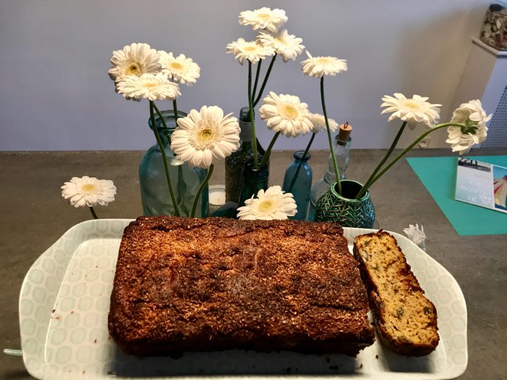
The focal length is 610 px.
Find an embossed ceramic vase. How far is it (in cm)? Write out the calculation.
Location: (346, 206)
Opposite edges: (317, 202), (374, 210)
Size in pixels = √((374 - 317)² + (210 - 202)²) = 58 px
True size ≈ 6.9 cm
Distance = focal length · true size / size in pixels = 610 · 6.9 / 58 = 72.6 cm
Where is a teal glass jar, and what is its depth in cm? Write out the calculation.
Location: (177, 172)
Opposite edges: (157, 115), (181, 215)
Size in pixels = √((181 - 157)² + (215 - 115)²) = 103 px
True size ≈ 13.0 cm
Distance = focal length · true size / size in pixels = 610 · 13.0 / 103 = 77.0 cm
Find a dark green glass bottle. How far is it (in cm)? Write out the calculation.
Location: (240, 158)
Opposite edges: (230, 201), (248, 108)
Size in pixels = √((248 - 230)² + (201 - 108)²) = 95 px
True size ≈ 12.5 cm
Distance = focal length · true size / size in pixels = 610 · 12.5 / 95 = 80.3 cm
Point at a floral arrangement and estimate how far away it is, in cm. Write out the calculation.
Location: (275, 108)
Opposite edges: (117, 89), (486, 131)
Size in pixels = √((486 - 117)² + (131 - 89)²) = 371 px
True size ≈ 38.4 cm
Distance = focal length · true size / size in pixels = 610 · 38.4 / 371 = 63.1 cm
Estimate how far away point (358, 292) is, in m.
0.622
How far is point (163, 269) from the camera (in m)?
0.629
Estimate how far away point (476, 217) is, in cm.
98.9
